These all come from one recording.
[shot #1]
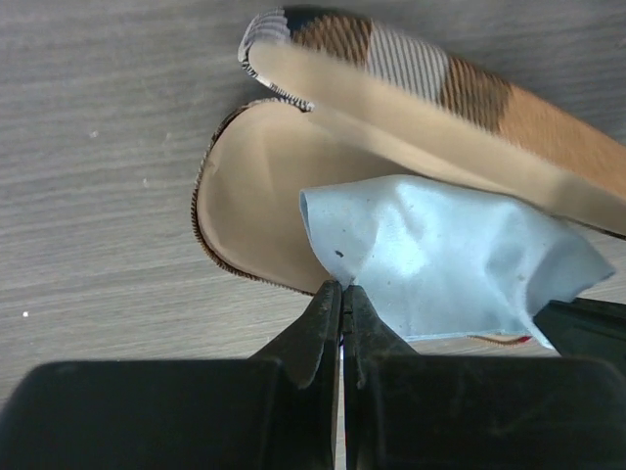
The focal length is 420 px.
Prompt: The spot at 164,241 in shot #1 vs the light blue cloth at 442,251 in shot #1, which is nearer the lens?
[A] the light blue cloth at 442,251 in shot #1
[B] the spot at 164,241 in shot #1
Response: A

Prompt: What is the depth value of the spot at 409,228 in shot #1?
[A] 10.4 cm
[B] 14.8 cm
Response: B

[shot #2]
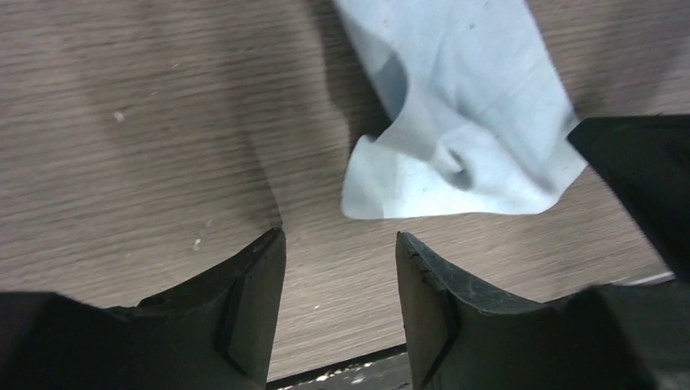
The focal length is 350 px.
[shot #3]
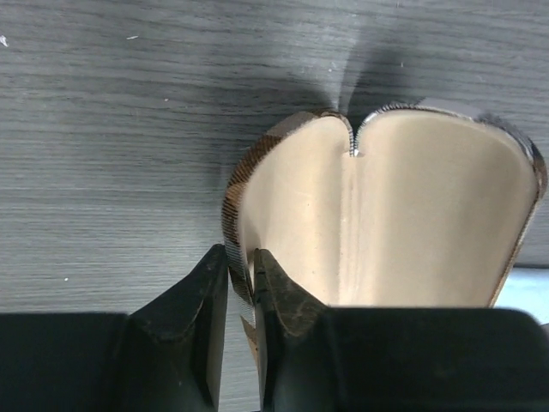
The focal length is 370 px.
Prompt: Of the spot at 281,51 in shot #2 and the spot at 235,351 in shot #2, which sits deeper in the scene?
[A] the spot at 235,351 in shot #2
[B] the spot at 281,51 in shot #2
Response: B

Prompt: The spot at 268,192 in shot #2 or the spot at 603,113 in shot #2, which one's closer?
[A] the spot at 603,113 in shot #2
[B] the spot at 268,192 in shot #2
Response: B

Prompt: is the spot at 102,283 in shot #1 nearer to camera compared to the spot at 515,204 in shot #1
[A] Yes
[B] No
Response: B

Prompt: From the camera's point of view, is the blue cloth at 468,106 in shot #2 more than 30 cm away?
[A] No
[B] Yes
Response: A

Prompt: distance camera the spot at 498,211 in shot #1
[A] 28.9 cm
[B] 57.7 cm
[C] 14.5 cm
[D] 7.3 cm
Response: C

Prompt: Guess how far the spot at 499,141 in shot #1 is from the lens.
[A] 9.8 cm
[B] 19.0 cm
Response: A

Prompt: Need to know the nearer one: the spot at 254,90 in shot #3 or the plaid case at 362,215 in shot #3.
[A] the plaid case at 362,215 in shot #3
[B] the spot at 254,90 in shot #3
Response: B

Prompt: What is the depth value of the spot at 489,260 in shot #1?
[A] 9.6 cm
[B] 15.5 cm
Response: B

